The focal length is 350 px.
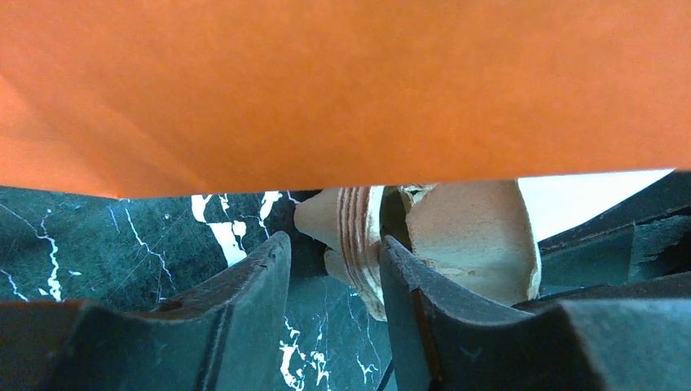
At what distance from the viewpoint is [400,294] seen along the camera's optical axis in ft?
0.331

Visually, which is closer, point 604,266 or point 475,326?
point 475,326

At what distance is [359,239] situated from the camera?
0.146 m

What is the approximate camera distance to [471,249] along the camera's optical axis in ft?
0.453

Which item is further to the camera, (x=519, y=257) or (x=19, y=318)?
(x=519, y=257)

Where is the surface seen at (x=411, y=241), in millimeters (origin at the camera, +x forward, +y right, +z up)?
(154, 32, -19)

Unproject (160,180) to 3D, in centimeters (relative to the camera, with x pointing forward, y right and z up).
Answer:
(7.8, -3.9, 0.4)

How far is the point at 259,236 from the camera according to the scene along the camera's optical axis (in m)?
0.169

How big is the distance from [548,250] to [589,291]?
0.022 meters

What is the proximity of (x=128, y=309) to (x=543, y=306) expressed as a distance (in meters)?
0.147

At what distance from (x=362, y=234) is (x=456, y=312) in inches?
3.08

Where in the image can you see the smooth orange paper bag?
[342,81]

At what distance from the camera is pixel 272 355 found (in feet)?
0.381

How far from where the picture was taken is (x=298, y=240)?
0.643 feet

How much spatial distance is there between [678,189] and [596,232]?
0.030 metres

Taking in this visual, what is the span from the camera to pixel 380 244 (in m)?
0.144

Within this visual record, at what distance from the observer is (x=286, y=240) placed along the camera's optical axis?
0.483 ft

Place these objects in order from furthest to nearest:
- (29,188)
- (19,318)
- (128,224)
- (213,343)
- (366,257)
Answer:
(366,257)
(128,224)
(29,188)
(213,343)
(19,318)
